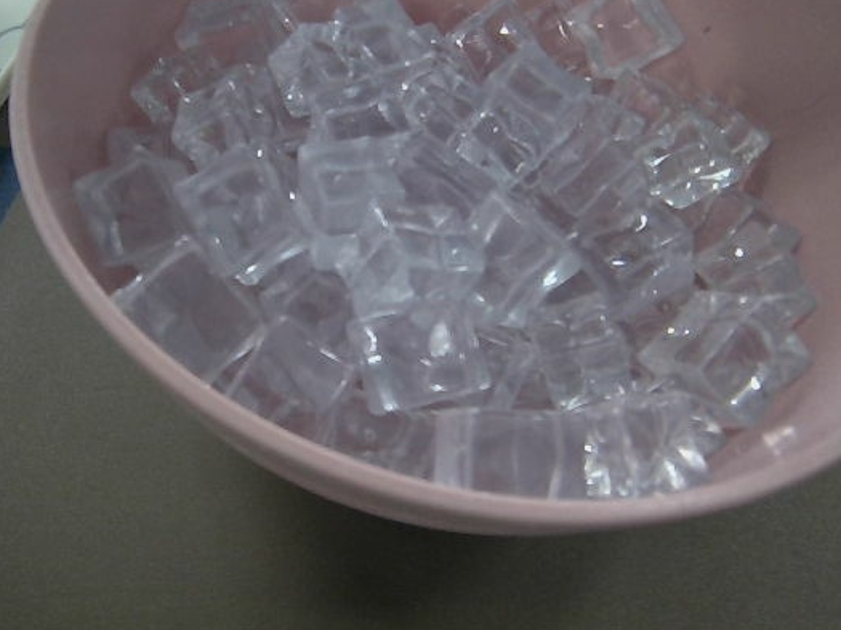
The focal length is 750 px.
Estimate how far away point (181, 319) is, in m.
0.148
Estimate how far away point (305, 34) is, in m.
0.196
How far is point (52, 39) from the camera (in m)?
0.163
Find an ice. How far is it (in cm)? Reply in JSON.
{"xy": [202, 318], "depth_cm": 15.1}
